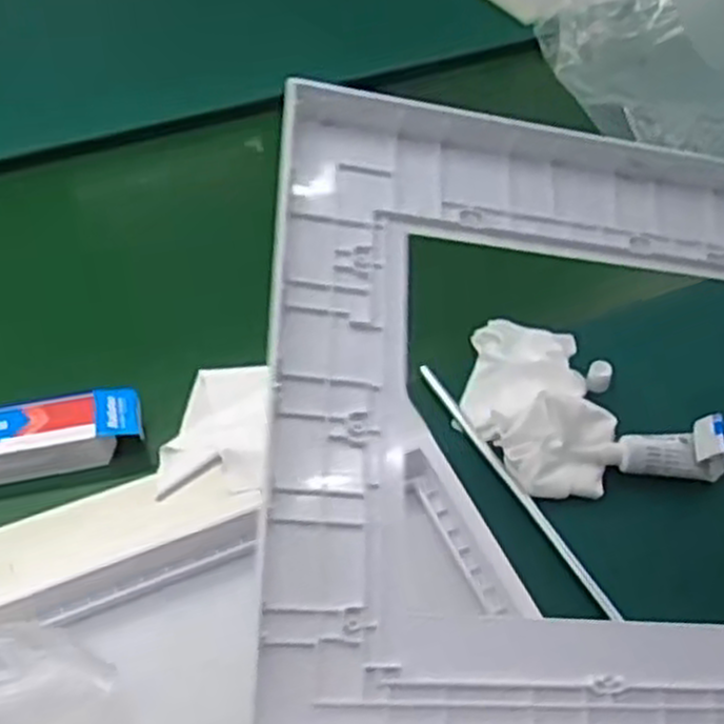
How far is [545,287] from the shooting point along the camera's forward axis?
0.676 meters

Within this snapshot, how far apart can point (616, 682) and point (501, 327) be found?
14.91 inches

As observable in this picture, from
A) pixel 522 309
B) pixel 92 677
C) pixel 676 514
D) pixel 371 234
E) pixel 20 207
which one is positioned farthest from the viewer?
pixel 20 207

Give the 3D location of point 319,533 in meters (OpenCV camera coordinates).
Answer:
(-0.014, 0.058, 0.280)

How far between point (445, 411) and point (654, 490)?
0.151 meters

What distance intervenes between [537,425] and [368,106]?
25.7 centimetres

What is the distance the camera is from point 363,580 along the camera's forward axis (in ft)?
0.899

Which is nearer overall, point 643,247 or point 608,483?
point 643,247

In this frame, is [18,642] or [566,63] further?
[566,63]

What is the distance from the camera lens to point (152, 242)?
2.868ft

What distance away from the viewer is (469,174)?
358mm

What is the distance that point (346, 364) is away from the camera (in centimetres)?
31.1

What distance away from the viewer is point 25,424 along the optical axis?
1.856 ft

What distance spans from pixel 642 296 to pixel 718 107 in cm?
31.6

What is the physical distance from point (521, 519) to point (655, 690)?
25.0cm

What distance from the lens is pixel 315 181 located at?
0.346 m

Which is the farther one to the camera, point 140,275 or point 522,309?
point 140,275

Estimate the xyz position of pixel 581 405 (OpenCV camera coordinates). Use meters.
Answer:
(0.147, 0.029, 0.548)

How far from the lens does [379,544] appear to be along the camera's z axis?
0.919ft

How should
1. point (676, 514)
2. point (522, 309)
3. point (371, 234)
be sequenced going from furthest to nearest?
1. point (522, 309)
2. point (676, 514)
3. point (371, 234)

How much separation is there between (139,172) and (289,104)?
0.548m

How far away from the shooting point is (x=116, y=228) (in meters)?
0.866

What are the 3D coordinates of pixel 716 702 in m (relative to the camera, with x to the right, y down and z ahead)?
(0.125, 0.119, 0.271)
